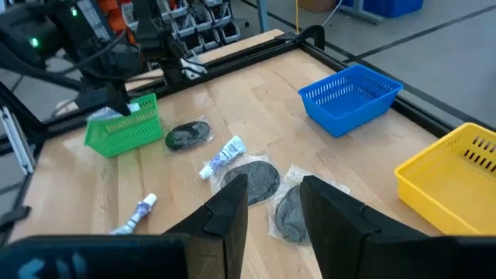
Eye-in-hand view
Input: How far away is the dark disc located at (188, 135) from the hand's fingertips, in inches? Format: JSON
Output: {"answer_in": 17.2}
